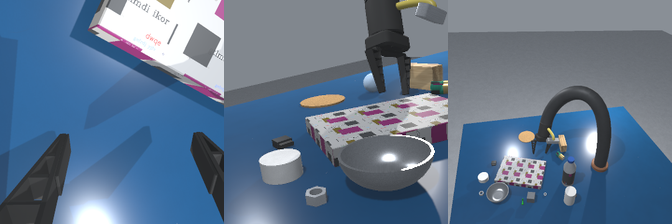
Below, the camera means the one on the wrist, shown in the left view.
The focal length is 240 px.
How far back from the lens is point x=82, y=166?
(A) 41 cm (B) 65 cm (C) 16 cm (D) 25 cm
C

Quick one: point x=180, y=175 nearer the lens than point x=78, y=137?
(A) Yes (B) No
B

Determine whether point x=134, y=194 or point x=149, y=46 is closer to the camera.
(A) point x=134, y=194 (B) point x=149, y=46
B

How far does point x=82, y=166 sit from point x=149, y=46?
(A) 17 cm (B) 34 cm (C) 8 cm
C

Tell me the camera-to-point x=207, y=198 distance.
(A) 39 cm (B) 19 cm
B

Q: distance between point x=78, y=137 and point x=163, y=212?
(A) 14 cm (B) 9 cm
B

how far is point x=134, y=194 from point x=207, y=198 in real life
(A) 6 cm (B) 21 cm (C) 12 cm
A

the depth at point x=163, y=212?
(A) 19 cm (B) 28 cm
A

